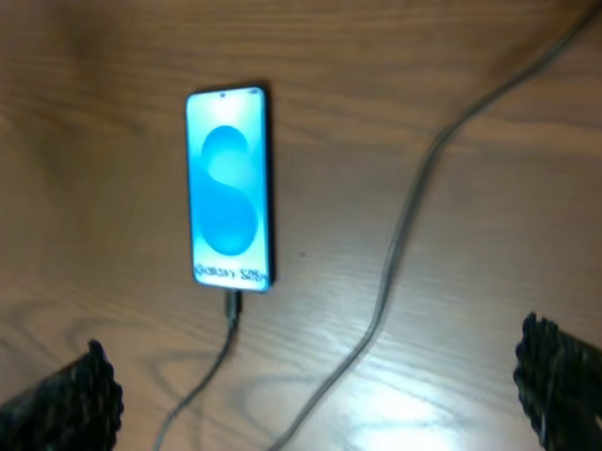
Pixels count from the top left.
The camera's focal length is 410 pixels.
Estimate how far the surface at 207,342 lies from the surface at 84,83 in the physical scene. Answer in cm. 26.6 cm
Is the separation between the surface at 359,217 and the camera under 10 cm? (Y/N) N
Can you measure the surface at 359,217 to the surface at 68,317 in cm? 33.4 cm
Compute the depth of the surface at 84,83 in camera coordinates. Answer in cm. 37.7 cm
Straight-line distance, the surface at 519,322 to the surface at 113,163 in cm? 35.5 cm
